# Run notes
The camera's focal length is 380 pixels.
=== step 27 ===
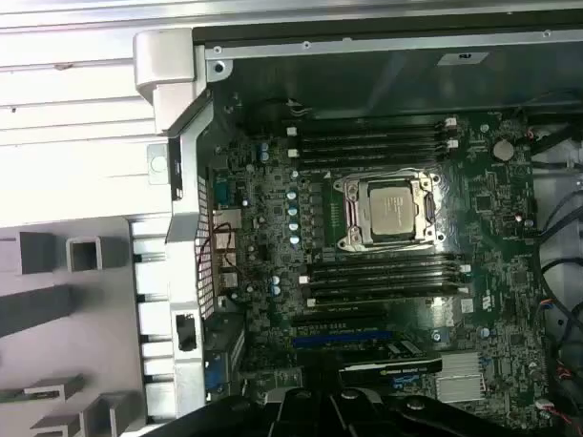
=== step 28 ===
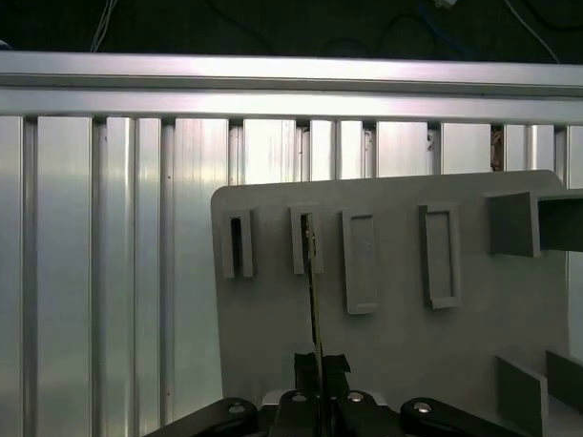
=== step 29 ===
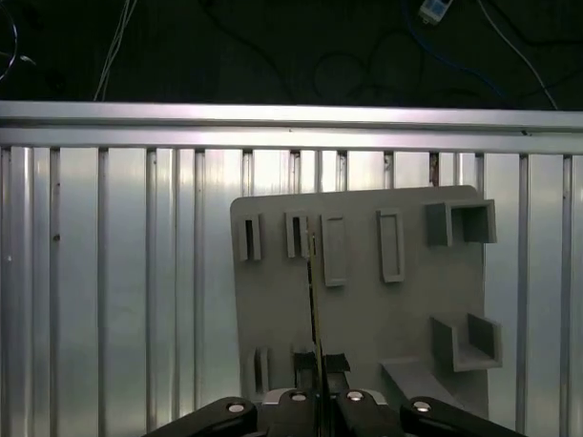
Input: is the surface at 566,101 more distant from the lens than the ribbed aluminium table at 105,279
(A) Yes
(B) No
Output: A
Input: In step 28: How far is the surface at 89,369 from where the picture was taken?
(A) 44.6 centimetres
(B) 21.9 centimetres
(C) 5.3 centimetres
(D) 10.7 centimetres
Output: B
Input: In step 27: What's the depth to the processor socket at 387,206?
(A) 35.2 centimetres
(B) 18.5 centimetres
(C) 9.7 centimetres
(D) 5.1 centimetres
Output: A
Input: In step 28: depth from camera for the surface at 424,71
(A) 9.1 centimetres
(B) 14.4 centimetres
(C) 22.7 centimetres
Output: C
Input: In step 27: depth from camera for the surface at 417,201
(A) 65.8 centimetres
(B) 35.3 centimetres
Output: B
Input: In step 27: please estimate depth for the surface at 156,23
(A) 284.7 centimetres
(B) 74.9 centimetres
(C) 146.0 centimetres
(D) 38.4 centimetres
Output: D
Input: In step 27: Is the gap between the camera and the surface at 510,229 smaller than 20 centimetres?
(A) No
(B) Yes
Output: A
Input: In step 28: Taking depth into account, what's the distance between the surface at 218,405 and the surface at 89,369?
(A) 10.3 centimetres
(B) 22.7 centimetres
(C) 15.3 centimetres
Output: C
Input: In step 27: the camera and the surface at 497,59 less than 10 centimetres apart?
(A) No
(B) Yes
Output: A
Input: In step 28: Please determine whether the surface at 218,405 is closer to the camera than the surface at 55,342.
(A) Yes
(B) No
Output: A
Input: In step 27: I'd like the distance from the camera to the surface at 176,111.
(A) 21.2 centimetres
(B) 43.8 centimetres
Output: A
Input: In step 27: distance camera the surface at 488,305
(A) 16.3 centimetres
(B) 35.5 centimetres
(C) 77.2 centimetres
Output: B
